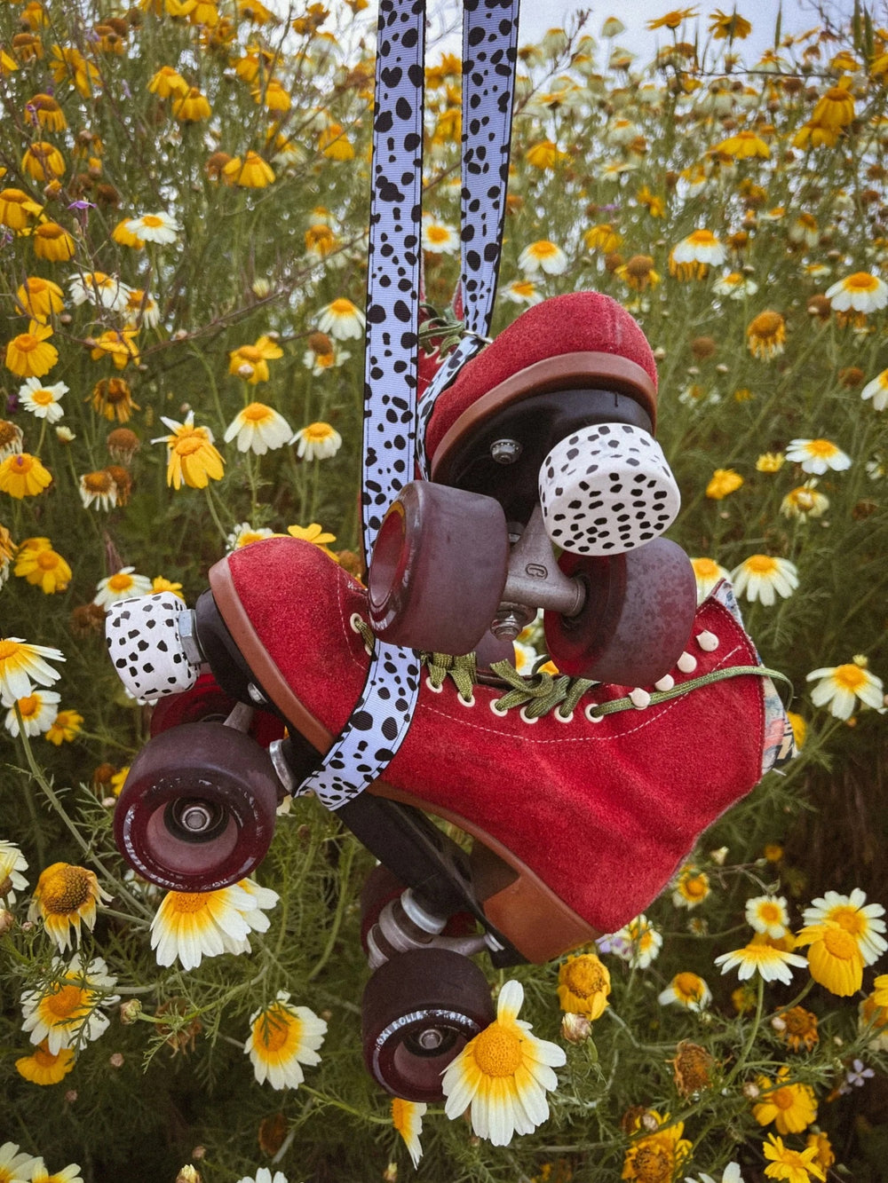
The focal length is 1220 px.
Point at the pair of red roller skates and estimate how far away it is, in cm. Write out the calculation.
Position in the image: (487, 736)
Endpoints: (368, 1068), (653, 358)
Span in the image = √((653 − 368)² + (1068 − 358)²) = 765 px
Actual span ≈ 29.2 cm
Depth = focal length × actual span / span in the image = 1220 × 29.2 / 765 = 46.6 cm
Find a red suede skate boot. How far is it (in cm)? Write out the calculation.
Position in the image: (513, 761)
Endpoints: (215, 600), (712, 817)
Span in the image = √((712 − 215)² + (817 − 600)²) = 542 px
Actual span ≈ 22.1 cm
Depth = focal length × actual span / span in the image = 1220 × 22.1 / 542 = 49.7 cm
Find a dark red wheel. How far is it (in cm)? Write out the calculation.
Position in the image: (439, 568)
Endpoints: (419, 649), (456, 489)
Span in the image = √((456 − 419)² + (649 − 489)²) = 164 px
Actual span ≈ 5.5 cm
Depth = focal length × actual span / span in the image = 1220 × 5.5 / 164 = 40.9 cm
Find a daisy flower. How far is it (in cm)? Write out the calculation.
Position in the image: (503, 1075)
Endpoints: (488, 1139), (522, 987)
Span in the image = √((522 − 488)² + (1139 − 987)²) = 156 px
Actual span ≈ 6.6 cm
Depth = focal length × actual span / span in the image = 1220 × 6.6 / 156 = 51.6 cm
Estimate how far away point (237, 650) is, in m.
0.46
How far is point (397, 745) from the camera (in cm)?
46.0
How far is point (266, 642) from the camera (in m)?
0.45
